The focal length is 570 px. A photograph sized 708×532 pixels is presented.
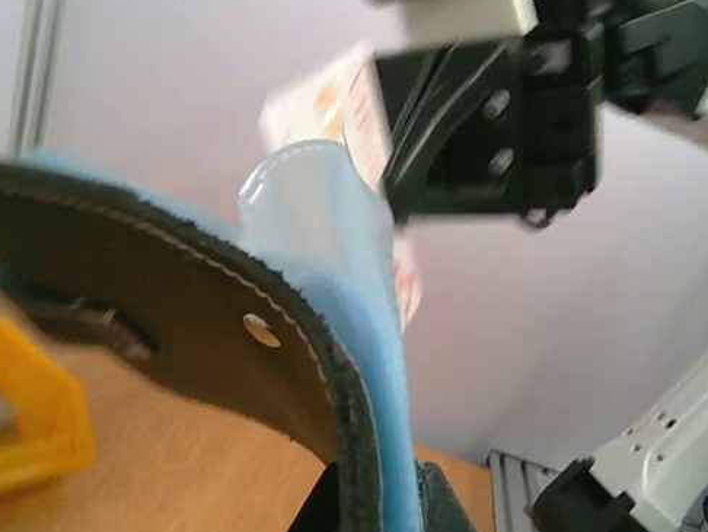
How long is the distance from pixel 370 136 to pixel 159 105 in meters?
0.658

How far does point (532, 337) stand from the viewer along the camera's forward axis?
70.5 cm

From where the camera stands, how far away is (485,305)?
708 millimetres

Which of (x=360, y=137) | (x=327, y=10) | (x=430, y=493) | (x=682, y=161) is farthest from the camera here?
(x=327, y=10)

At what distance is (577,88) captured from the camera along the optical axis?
8.14 inches

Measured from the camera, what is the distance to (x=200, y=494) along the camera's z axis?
508 millimetres

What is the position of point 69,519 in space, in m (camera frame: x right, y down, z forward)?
(-0.221, 0.197, 0.439)

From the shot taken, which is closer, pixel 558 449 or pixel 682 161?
pixel 682 161

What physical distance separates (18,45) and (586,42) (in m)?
0.774

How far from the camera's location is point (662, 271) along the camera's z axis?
2.168ft

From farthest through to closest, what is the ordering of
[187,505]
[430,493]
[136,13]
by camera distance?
[136,13], [187,505], [430,493]

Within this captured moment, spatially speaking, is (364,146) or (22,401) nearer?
(364,146)

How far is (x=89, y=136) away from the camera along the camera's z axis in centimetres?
77.6

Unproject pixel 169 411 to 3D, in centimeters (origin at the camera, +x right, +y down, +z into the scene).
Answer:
(-20.1, 15.9, 62.3)

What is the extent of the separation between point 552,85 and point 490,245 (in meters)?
0.492

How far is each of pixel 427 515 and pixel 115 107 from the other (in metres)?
0.798

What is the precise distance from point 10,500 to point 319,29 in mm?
571

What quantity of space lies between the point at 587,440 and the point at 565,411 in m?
0.050

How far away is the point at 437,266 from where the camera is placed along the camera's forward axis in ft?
2.332

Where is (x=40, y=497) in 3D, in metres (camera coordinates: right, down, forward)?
(-0.250, 0.185, 0.453)

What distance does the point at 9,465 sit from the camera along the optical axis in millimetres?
426

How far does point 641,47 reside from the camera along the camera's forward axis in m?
0.262

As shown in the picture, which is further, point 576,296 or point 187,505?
point 576,296
